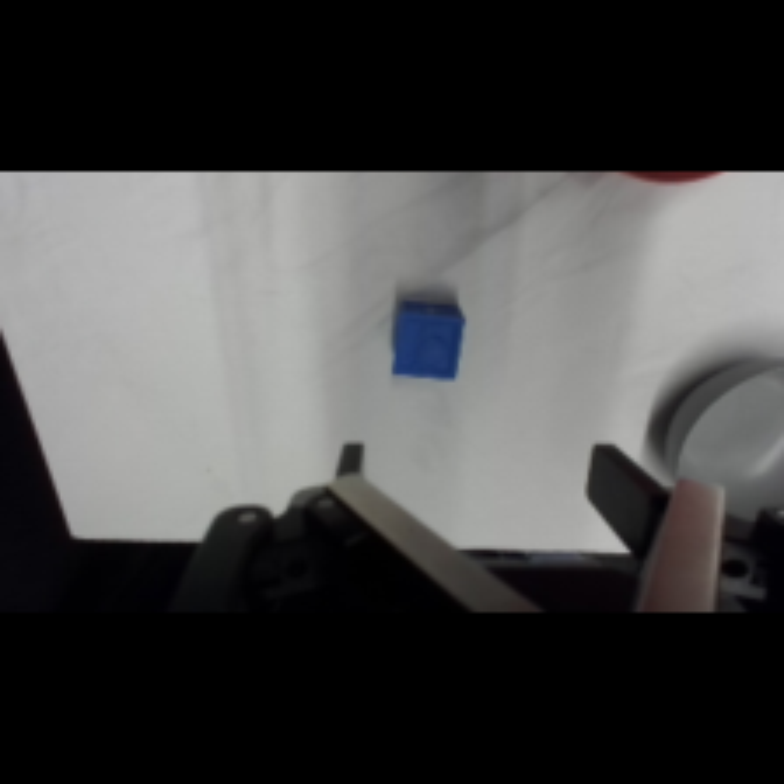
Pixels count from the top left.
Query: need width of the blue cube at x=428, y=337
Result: About 5.4 centimetres.
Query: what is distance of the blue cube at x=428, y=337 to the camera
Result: About 36.1 centimetres.
